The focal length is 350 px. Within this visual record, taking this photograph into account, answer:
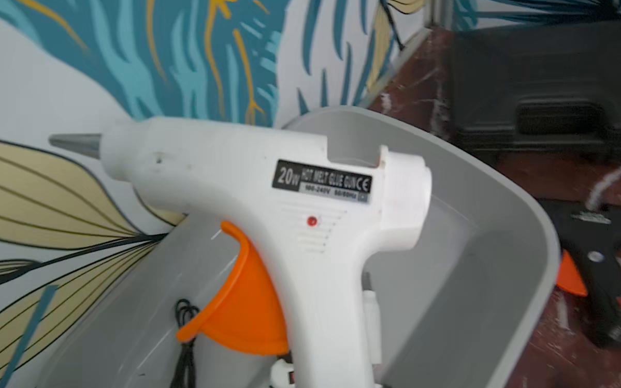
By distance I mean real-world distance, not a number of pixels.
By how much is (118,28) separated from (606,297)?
1.606ft

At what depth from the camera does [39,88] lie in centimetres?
27.2

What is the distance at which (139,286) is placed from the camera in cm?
38.2

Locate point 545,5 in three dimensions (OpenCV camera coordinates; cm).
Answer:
(37.4, -27.8, 53.9)

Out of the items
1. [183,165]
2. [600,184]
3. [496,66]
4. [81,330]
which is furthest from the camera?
[496,66]

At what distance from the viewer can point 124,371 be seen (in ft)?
1.302

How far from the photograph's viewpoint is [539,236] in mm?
309

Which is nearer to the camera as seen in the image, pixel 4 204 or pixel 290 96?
pixel 4 204

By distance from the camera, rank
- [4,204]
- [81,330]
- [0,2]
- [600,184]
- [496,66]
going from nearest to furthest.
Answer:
[0,2], [4,204], [81,330], [600,184], [496,66]

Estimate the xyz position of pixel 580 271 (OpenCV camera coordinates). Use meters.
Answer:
(0.278, 0.075, 0.339)

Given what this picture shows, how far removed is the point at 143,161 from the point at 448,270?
14.23 inches

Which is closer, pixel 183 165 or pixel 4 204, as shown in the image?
pixel 183 165

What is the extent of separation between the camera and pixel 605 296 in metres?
0.314

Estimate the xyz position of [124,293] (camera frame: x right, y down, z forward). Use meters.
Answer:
(-0.193, 0.098, 0.372)

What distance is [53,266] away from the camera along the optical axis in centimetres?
32.5

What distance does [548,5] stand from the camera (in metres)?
0.536

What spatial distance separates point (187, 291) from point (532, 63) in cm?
51.0

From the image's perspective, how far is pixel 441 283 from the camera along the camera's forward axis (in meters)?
0.380

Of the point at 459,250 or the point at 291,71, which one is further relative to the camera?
the point at 291,71

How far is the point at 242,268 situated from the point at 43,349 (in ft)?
1.202

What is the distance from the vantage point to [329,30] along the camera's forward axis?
48.1cm

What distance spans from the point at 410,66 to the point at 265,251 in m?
0.570

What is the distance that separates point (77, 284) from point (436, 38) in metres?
0.622
